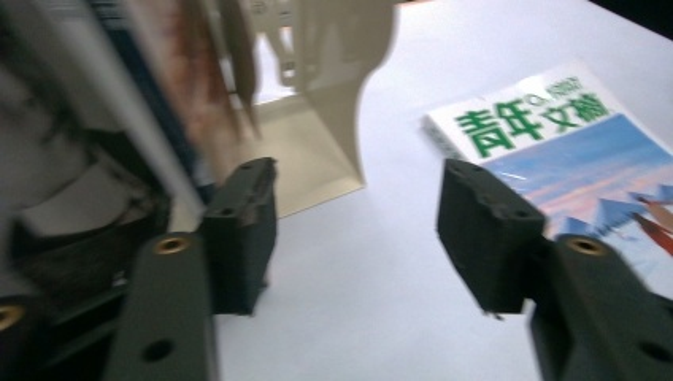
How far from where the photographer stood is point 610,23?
1.647 feet

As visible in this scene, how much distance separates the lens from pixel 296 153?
306mm

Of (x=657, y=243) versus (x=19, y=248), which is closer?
(x=19, y=248)

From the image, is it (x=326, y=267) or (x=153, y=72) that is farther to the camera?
(x=326, y=267)

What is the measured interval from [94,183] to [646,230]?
1.237 feet

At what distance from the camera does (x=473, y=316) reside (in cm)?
22.6

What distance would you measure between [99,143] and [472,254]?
0.22 metres

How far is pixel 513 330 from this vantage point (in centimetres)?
22.1

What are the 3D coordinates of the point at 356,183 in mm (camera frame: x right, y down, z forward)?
(17, -6, 289)

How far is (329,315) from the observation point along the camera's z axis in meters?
0.22

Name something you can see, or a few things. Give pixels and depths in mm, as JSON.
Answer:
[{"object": "leaning magazines", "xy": [159, 96], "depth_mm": 103}]

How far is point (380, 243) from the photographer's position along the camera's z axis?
10.07 inches

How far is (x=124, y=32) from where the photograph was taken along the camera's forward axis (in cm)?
8.7

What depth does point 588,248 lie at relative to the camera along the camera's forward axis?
0.231 feet

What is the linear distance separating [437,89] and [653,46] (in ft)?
1.12

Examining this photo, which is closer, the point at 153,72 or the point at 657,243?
the point at 153,72

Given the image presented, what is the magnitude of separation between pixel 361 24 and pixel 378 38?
2.1 centimetres

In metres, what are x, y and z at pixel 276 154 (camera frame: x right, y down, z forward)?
(-0.052, -0.031, 0.304)
